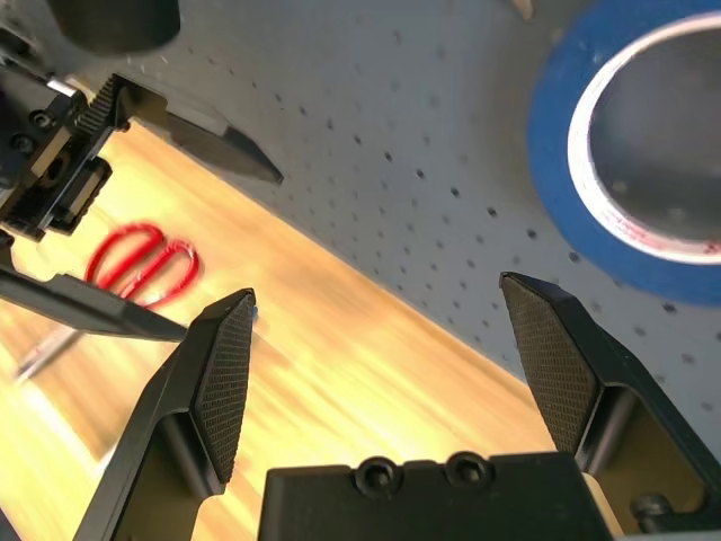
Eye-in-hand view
Operator: How far into the scene is pixel (161, 426), counting from the camera? Use a full sentence.
Robot: The depth of pixel (161, 426) is 80 mm.
Operator: I need to know which is nearer the camera, pixel (510, 65) or pixel (270, 194). Use a full sentence.
Robot: Between pixel (270, 194) and pixel (510, 65), the nearer to the camera turns out to be pixel (510, 65).
Operator: What's the length of the vector from pixel (510, 65) to pixel (270, 194)? Use a full sentence.
Robot: Taking depth into account, pixel (510, 65) and pixel (270, 194) are 292 mm apart.
Operator: Distance of pixel (308, 303) from the lens? Use a full sentence.
Robot: The distance between the lens and pixel (308, 303) is 369 mm.
Operator: Of pixel (282, 88) and pixel (188, 391), which is a longer way from the camera? Use a full sentence.
Robot: Between pixel (282, 88) and pixel (188, 391), the object deeper in the scene is pixel (282, 88).
Operator: What's the camera's distance to pixel (170, 335)? Use a full sentence.
Robot: The estimated depth of pixel (170, 335) from the camera is 193 mm.
